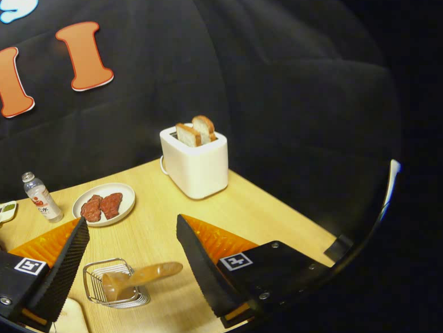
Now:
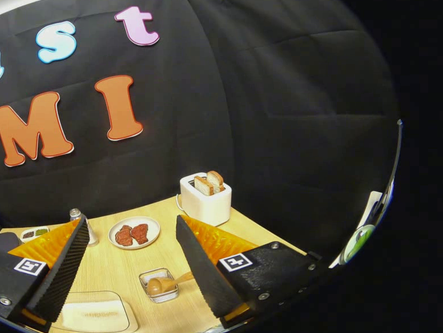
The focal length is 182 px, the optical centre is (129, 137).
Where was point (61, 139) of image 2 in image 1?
[21, 95]
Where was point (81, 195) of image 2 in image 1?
[49, 160]
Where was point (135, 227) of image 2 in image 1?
[106, 197]
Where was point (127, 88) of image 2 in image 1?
[92, 34]
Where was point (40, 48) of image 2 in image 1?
[2, 12]
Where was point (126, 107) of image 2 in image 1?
[92, 53]
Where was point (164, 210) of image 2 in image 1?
[145, 175]
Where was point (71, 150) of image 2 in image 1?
[31, 106]
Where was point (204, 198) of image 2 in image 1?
[189, 151]
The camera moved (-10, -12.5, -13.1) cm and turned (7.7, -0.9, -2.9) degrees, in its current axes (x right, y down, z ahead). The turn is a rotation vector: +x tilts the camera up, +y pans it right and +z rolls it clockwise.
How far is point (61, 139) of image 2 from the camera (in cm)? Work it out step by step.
Match in image 1: (21, 95)
Lens distortion: too large to triangulate
Depth by eye ≈ 75.2 cm
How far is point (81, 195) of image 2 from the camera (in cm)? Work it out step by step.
Match in image 1: (49, 160)
Lens distortion: too large to triangulate
Depth by eye ≈ 81.3 cm
